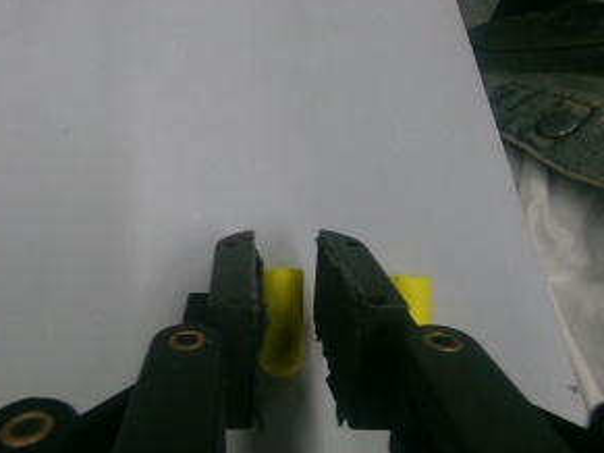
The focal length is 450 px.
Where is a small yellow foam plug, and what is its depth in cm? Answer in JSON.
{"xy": [281, 354], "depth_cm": 9.4}
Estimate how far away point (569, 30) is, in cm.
32.9
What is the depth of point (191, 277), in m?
0.118
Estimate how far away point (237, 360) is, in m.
0.071
